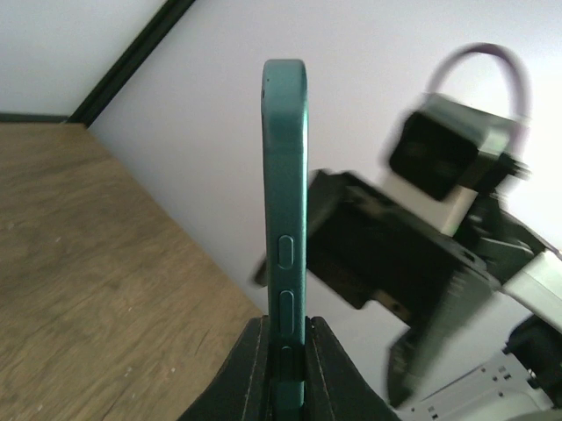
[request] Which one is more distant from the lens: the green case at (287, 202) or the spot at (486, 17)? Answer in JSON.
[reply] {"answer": "spot at (486, 17)"}
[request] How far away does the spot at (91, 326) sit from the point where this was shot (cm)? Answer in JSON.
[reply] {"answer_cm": 40.5}
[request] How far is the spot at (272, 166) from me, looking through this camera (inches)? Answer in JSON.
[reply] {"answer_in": 2.6}
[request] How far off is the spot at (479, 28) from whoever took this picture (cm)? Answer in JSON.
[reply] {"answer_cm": 59.7}
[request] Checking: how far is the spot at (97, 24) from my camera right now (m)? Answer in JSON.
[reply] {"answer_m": 0.566}
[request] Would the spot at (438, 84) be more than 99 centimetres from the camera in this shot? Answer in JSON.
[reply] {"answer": false}
